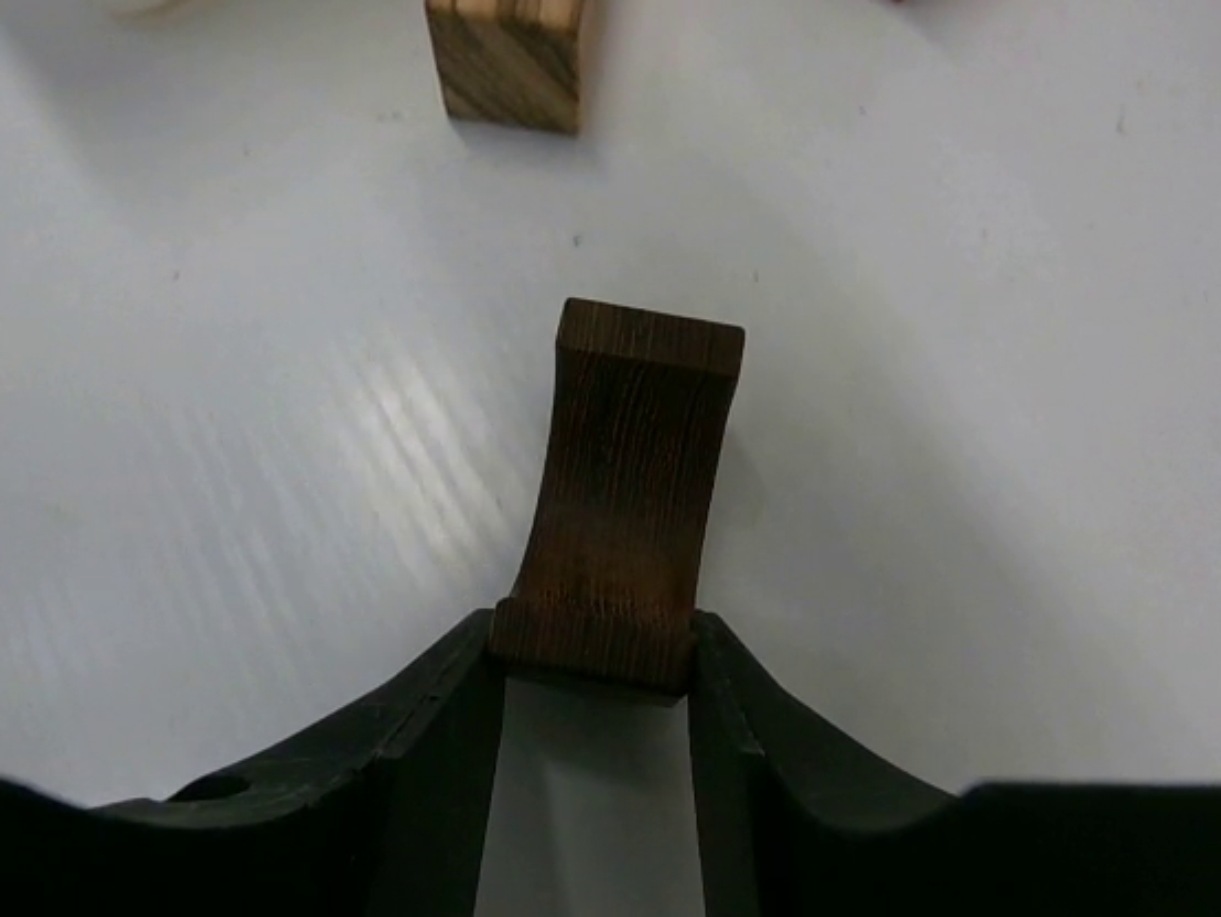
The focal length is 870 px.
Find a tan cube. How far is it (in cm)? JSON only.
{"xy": [508, 54], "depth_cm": 16.7}
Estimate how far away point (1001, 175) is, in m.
0.188
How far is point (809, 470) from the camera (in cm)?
16.6
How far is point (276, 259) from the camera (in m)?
0.174
